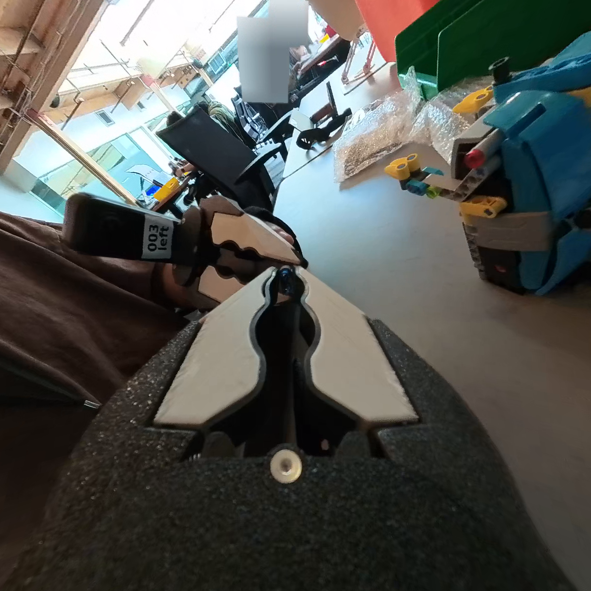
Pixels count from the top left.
Pixel (368, 248) is farther from the camera than pixel (321, 389) by 9.3 in.
Looking through the camera, pixel (175, 123) is about 45.9 in away.
Along the camera's viewing axis, pixel (288, 236) is 9.5 in out.
Pixel (55, 323) appears at a camera distance of 11.6 in.
The depth of pixel (27, 255) is 12.2 in.
The distance from the camera to pixel (220, 331) is 3.5 in.
In the real scene, pixel (321, 389) and pixel (27, 255) are separated by 16.1 in, point to point.
